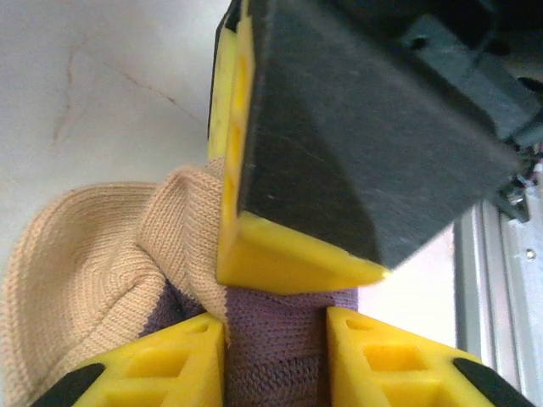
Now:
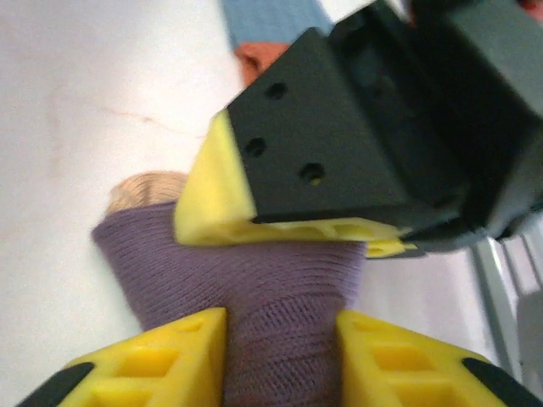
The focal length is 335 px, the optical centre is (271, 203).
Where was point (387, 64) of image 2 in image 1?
moved
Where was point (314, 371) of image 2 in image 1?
moved
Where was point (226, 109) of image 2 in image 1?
moved
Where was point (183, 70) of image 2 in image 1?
hidden
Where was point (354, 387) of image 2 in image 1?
on the gripper
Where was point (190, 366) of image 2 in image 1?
on the gripper
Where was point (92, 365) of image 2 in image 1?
on the gripper
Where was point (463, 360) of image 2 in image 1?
on the gripper
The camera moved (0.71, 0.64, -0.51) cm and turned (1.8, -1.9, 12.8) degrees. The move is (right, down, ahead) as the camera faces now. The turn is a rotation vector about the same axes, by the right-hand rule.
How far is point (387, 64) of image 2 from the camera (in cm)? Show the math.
In image 1: it moved, so can't triangulate
Depth ≈ 8.3 cm
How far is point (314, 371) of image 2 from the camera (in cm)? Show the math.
In image 1: it moved, so can't triangulate
Depth ≈ 7.9 cm
